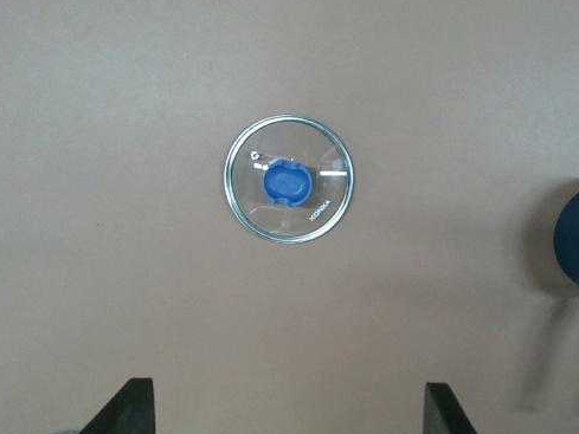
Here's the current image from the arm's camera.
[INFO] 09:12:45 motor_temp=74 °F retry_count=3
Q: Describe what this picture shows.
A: A round clear lid with a knob in the middle lies on a plain beige surface, with two gripper tips at the bottom edge and part of a rounded object at the right.
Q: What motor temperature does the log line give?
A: 74 °F
Q: Estimate the true distance between the spot at (290, 24) and the lid at (289, 179).
A: 20.3 centimeters.
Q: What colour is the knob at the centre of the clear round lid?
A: The knob is blue.
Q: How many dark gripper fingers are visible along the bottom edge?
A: Two dark gripper fingers are visible.
